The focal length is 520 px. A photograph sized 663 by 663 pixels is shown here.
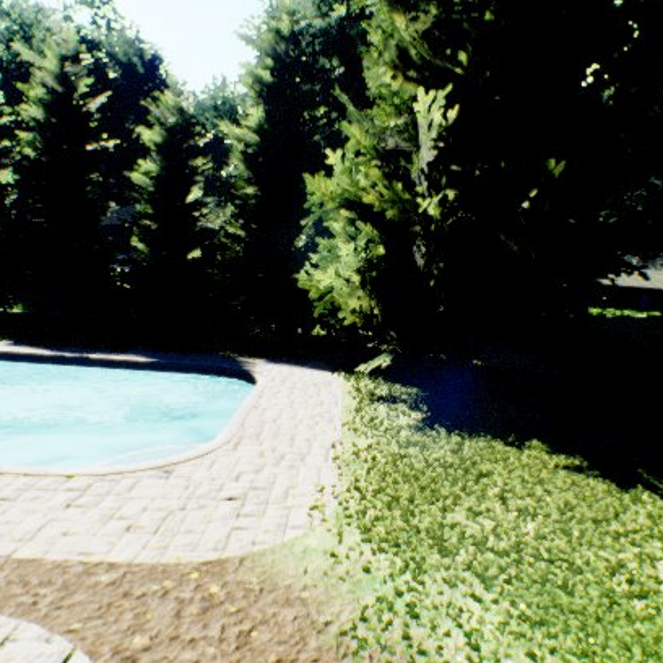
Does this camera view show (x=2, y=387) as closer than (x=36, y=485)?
No

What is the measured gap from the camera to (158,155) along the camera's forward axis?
26180mm

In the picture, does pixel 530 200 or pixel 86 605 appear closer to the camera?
pixel 86 605

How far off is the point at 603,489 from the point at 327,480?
5238 millimetres

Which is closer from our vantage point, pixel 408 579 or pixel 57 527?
pixel 408 579

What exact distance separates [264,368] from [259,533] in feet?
38.9

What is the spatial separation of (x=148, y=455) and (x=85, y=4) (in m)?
43.2

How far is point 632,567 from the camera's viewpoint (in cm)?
697

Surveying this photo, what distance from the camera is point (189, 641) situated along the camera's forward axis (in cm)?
547

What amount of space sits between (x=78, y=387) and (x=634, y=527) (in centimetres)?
1781

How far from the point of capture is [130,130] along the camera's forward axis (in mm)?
46690

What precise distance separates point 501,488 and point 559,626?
3.90 m

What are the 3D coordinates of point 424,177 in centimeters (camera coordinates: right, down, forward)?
(287, -465, 1538)

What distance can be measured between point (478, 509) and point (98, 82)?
149 feet

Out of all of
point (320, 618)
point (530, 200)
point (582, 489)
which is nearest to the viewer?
point (320, 618)

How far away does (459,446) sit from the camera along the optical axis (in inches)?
460

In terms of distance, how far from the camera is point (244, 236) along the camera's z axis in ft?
91.1

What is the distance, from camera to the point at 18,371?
63.4 ft

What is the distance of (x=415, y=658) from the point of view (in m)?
5.24

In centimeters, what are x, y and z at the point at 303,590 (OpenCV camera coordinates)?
(-31, 308, 634)

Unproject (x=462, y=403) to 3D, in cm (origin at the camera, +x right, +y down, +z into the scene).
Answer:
(404, 218, 1562)

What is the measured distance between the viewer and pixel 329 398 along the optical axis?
15.4m

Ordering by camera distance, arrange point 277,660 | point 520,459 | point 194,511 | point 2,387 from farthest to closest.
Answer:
1. point 2,387
2. point 520,459
3. point 194,511
4. point 277,660
